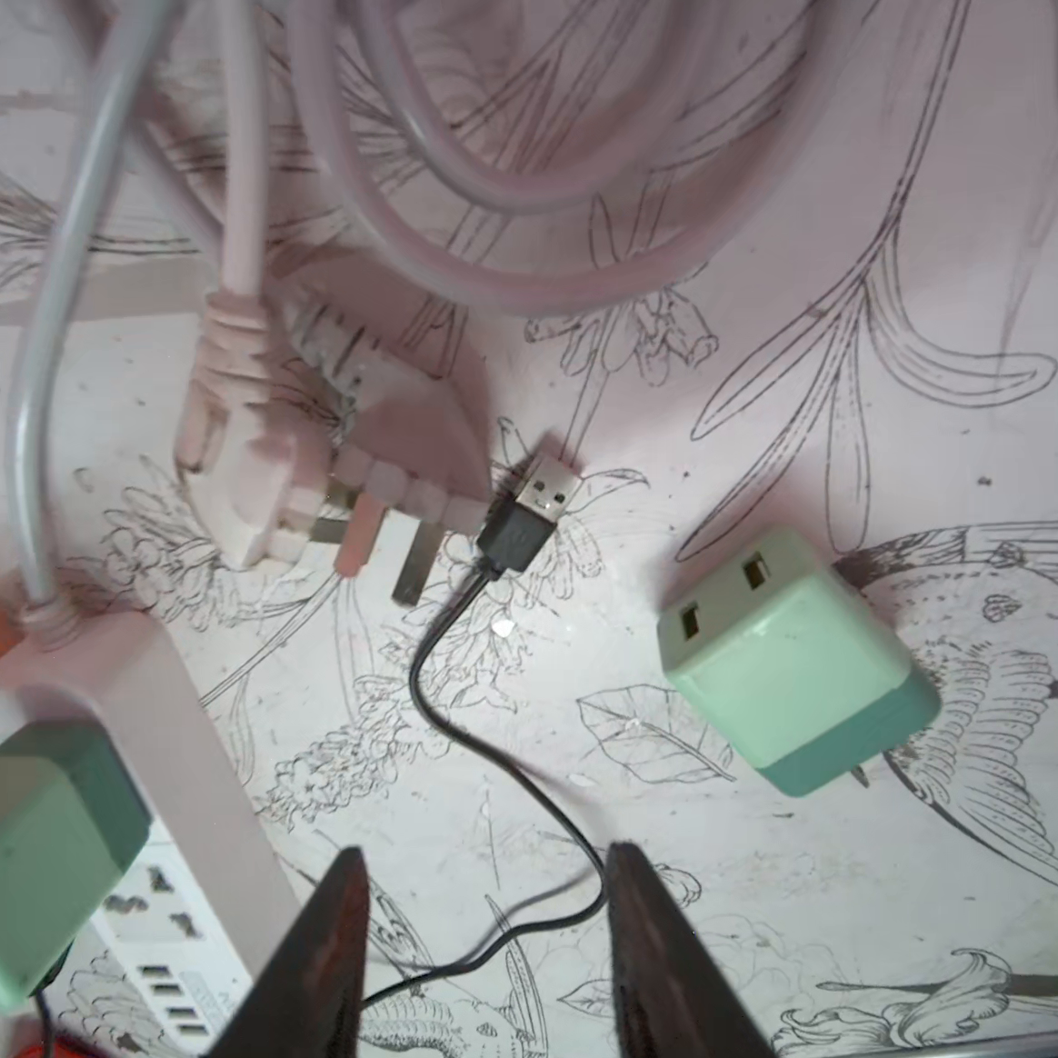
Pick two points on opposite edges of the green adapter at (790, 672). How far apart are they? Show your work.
Real size ≈ 4.0 cm
Edge pixels: (722, 734), (866, 604)
Size in pixels = √((866 - 722)² + (734 - 604)²) = 194 px
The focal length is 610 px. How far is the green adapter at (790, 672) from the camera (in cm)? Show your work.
Distance from the camera = focal length × real size / size in pixels = 610 × 4.0 / 194 = 12.6 cm
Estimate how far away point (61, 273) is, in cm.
13.5
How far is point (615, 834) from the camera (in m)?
0.195
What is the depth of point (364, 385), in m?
0.127
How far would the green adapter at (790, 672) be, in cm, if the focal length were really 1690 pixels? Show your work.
Distance from the camera = focal length × real size / size in pixels = 1690 × 4.0 / 194 = 34.8 cm
